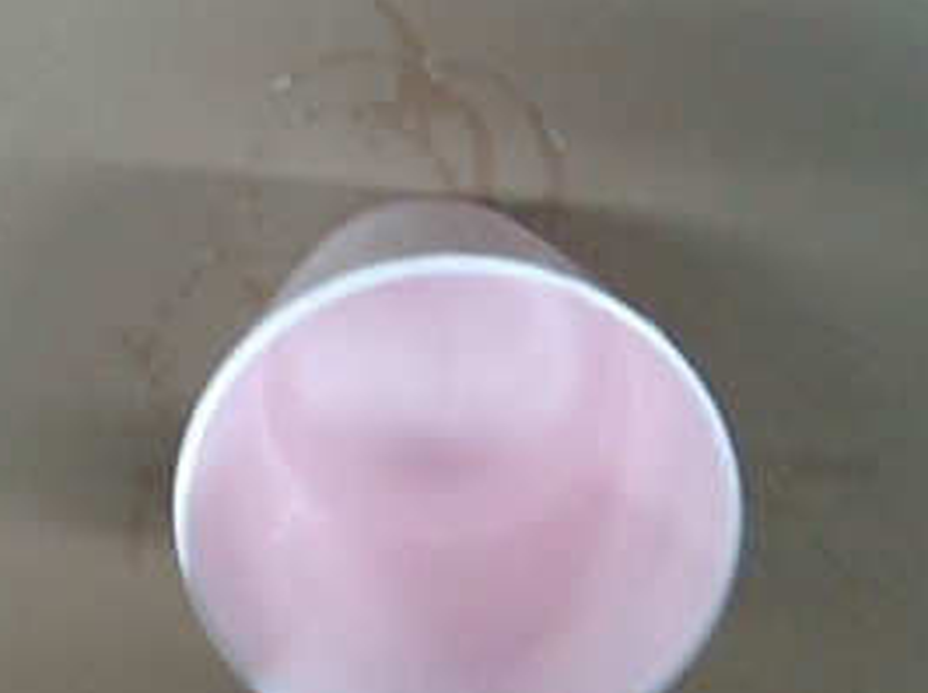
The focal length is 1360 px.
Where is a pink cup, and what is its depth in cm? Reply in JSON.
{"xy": [453, 512], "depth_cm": 26.5}
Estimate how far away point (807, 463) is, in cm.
27.1
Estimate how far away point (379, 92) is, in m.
0.252
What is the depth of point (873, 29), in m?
0.247
